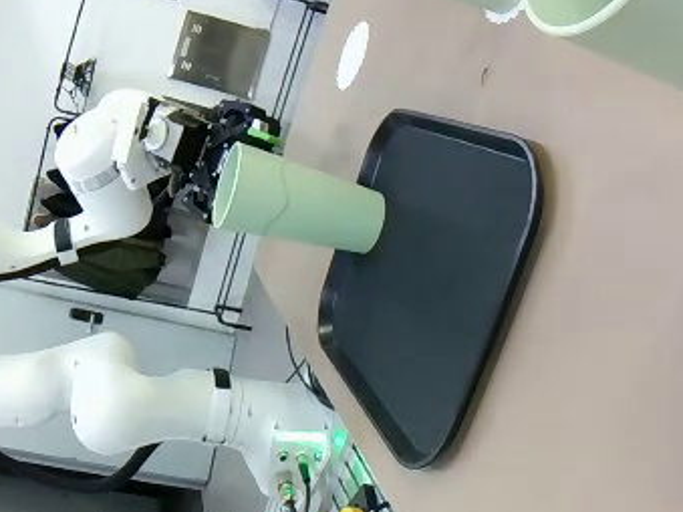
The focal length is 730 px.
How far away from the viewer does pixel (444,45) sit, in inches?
Its depth is about 27.6 in.
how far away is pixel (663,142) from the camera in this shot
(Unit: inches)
15.4 in.
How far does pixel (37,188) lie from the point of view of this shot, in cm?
Depth: 406.5 cm.
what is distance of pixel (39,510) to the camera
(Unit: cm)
That's 517.2 cm.
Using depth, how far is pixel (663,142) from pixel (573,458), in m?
They're about 0.191 m apart.
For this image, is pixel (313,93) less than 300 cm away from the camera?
Yes.
